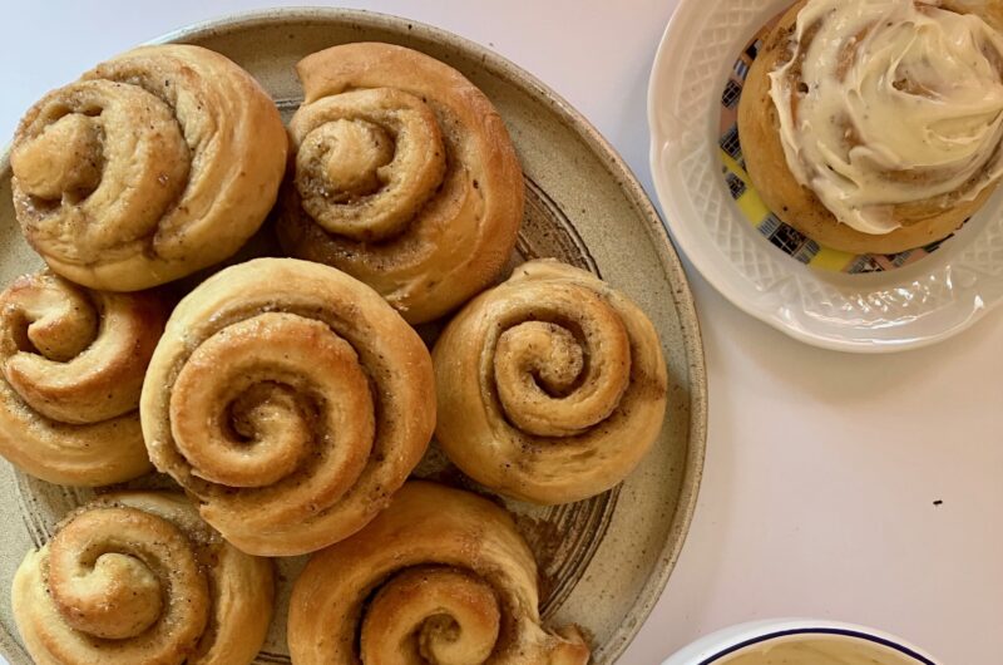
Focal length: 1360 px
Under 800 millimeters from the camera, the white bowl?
yes
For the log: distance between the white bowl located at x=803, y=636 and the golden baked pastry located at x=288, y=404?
181 millimeters
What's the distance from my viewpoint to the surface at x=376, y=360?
409 millimeters
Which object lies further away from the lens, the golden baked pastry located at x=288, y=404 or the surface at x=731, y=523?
the surface at x=731, y=523
